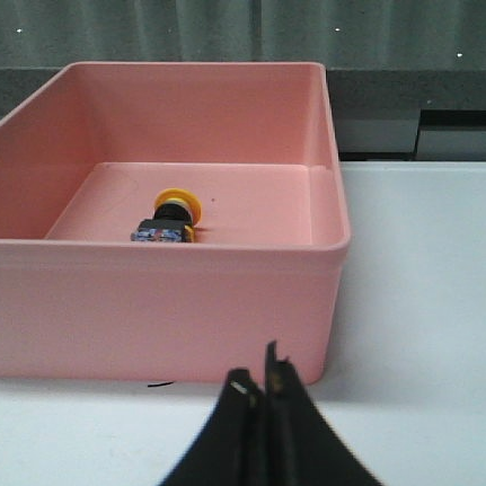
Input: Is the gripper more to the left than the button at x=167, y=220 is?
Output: No.
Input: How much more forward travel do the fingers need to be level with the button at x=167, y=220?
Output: 299 mm.
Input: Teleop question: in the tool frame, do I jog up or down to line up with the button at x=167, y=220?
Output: Down.
